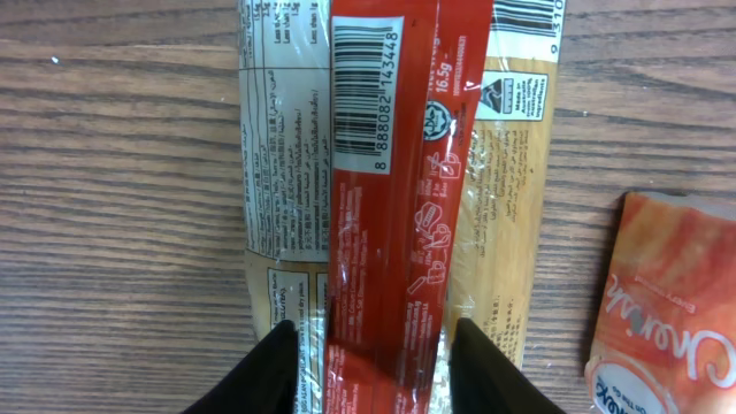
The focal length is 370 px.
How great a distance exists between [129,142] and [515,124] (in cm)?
11.6

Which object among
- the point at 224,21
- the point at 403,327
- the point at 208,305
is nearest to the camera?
the point at 403,327

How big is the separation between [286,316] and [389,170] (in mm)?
50

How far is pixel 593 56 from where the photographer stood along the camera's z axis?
0.374 ft

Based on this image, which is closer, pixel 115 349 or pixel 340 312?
pixel 340 312

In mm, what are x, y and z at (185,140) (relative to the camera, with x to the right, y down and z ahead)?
(-59, -21, 119)

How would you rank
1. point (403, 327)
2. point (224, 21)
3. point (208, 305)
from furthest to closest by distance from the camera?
1. point (208, 305)
2. point (224, 21)
3. point (403, 327)

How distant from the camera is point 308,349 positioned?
0.332 feet

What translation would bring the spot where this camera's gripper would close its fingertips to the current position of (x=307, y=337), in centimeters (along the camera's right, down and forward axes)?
(-1.6, 0.1, 0.5)

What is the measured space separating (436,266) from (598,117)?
80 mm

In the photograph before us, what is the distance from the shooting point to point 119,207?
0.12 meters

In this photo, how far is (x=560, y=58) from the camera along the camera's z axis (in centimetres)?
11.4

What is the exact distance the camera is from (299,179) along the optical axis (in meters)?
0.09

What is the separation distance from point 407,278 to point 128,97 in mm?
103

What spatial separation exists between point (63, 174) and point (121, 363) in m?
0.07

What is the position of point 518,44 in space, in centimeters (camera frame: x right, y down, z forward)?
(3.5, -3.8, 8.7)

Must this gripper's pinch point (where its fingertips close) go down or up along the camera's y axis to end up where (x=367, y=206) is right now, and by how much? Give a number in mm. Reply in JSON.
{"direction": "up", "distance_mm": 34}

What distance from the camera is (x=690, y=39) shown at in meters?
0.11

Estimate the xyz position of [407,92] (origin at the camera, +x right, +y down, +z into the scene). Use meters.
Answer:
(0.008, -0.024, 0.077)

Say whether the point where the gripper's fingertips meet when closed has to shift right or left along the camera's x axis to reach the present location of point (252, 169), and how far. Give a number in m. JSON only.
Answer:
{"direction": "left", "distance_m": 0.029}

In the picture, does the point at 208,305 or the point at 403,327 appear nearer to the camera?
the point at 403,327

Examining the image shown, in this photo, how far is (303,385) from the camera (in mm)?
103

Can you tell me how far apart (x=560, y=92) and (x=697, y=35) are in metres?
0.04

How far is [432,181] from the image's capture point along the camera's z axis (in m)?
0.08

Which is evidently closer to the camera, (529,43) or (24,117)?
(529,43)

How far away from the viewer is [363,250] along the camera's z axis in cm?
8.6

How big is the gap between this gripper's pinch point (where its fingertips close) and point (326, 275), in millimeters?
19
